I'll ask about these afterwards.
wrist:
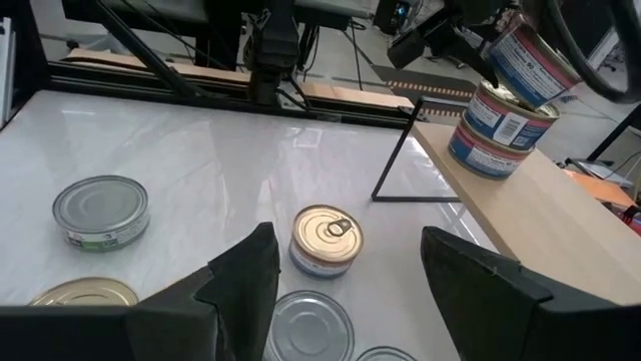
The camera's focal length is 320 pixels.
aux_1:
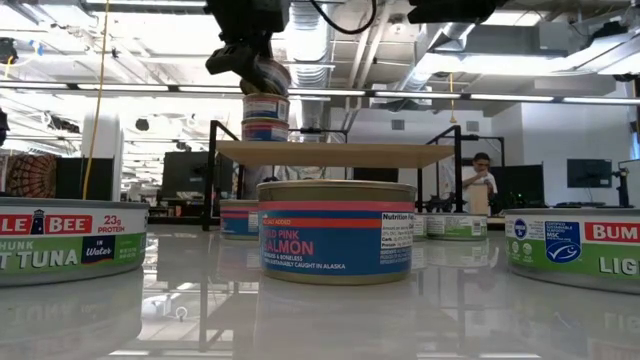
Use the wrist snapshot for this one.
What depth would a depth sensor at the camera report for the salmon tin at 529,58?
It's about 11.3 inches away.
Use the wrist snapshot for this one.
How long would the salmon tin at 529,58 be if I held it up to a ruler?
3.0 inches or so.
